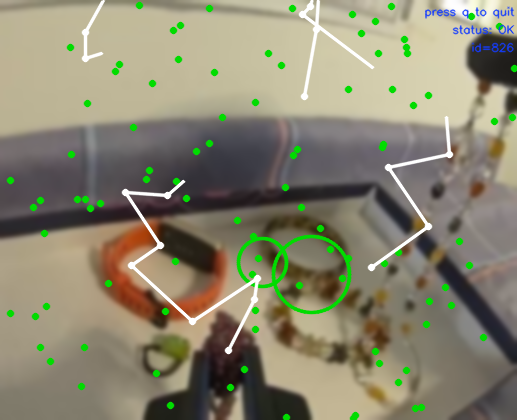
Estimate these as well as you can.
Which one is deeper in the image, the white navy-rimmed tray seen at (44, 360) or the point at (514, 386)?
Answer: the point at (514, 386)
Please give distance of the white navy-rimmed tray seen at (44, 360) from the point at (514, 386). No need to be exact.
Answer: around 29 cm
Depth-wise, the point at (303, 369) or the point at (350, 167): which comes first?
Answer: the point at (303, 369)
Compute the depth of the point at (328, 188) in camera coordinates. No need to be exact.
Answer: around 31 cm
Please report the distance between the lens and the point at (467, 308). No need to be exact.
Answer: around 26 cm
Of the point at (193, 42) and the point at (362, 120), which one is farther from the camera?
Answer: the point at (362, 120)
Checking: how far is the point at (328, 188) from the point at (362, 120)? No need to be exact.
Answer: around 14 cm
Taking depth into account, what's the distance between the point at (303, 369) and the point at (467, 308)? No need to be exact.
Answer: around 13 cm
